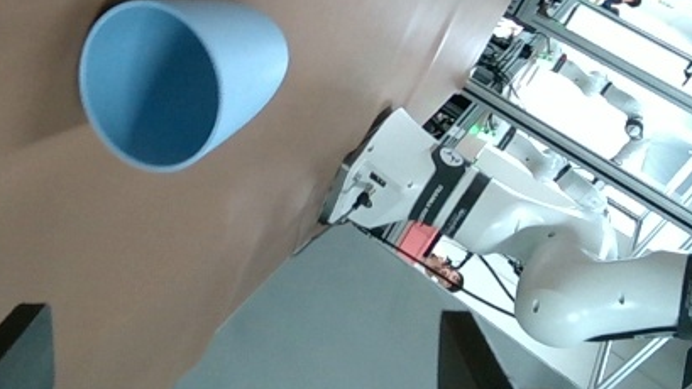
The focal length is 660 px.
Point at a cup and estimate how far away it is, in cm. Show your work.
Position in the image: (175, 70)
Endpoints: (80, 85), (280, 85)
Apparent span = 280 − 80 = 200 px
True span ≈ 10.5 cm
Distance from the camera = focal length × true span / apparent span = 660 × 10.5 / 200 = 34.6 cm
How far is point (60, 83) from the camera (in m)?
0.303
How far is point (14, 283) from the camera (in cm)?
36.5
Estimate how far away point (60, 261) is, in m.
0.395
